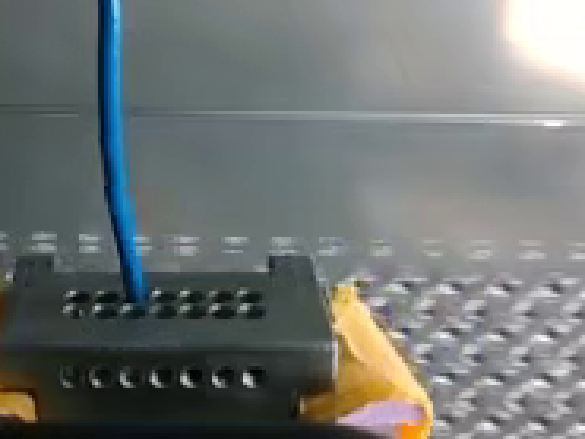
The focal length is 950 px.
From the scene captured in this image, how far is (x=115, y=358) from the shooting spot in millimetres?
112

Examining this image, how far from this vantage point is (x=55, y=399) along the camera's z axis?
11.4cm

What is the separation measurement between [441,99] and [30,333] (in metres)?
0.29

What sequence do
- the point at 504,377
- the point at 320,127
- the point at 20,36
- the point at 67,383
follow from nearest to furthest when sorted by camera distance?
the point at 67,383 → the point at 20,36 → the point at 320,127 → the point at 504,377

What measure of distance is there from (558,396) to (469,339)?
0.151 ft

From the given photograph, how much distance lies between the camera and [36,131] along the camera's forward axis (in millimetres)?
371

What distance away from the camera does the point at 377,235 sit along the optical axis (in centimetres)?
39.9

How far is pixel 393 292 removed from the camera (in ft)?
1.33

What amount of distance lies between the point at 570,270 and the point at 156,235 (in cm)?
16.9

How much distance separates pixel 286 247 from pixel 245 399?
11.02 inches

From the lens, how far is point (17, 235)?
382mm

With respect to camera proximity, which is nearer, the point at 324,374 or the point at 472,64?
the point at 324,374

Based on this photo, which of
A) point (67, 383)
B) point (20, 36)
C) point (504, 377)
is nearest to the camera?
point (67, 383)

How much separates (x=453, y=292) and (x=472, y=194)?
0.04 meters

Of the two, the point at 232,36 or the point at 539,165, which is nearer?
the point at 232,36

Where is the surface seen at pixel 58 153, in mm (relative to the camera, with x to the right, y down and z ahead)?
(-94, -27, 374)

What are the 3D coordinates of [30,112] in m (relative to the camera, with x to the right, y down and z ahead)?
(-0.104, -0.043, 0.370)

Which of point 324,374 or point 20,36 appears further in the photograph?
point 20,36

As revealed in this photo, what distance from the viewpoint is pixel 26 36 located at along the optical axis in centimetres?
36.1

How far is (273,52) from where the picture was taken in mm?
374

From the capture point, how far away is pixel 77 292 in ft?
0.40

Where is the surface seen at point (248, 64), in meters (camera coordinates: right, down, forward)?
(-0.017, -0.061, 0.374)
